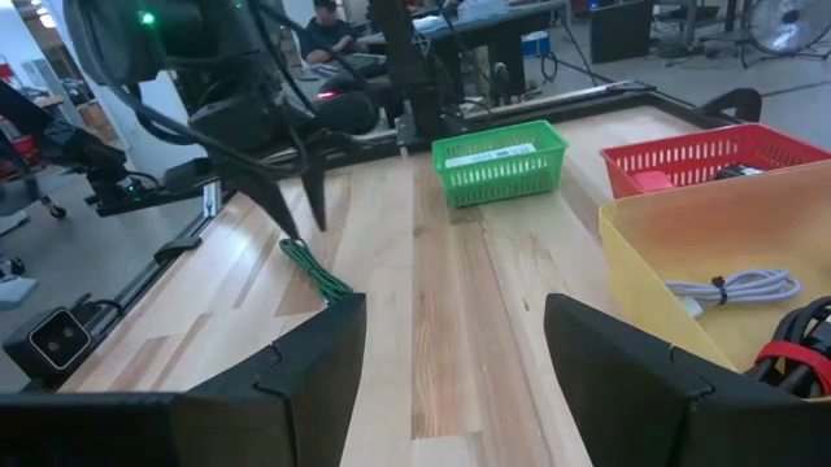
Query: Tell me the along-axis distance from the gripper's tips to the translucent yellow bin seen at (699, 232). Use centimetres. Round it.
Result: 21 cm
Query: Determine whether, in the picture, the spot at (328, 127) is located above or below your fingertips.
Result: above
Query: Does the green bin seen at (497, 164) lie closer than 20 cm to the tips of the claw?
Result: no
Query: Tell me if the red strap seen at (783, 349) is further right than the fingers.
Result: yes
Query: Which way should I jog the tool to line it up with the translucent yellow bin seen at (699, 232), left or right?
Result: right
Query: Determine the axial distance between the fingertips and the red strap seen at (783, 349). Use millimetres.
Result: 92 mm
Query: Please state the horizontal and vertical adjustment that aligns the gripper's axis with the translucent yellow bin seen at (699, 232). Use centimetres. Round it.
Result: 21 cm to the right and 6 cm down
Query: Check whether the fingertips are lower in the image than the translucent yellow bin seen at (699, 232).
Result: yes
